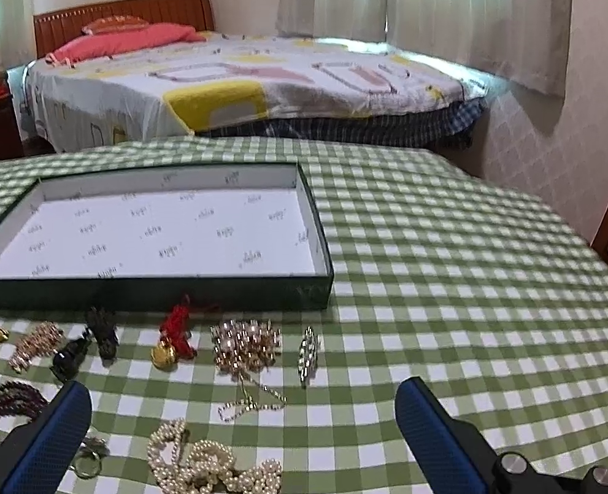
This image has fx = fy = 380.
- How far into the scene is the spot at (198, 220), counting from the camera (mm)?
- 375 mm
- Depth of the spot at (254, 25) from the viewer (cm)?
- 233.2 cm
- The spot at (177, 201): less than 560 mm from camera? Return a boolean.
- True
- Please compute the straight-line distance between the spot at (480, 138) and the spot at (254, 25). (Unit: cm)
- 172.3 cm
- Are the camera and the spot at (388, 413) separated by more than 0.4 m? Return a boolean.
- False
